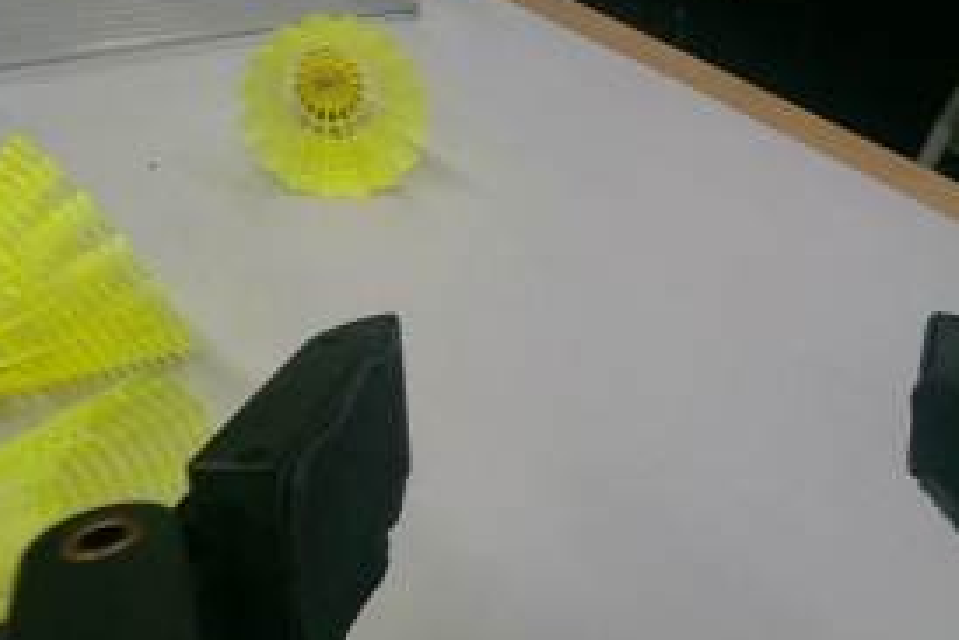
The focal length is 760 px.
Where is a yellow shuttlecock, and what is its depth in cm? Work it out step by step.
Position in the image: (334, 103)
Endpoints: (243, 104), (425, 104)
Apparent size = 425 - 243 = 182 px
Physical size ≈ 6.3 cm
Distance from the camera = focal length * physical size / apparent size = 760 * 6.3 / 182 = 26.3 cm
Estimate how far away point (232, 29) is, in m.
0.370
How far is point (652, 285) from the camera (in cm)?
28.6
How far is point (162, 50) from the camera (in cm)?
34.2
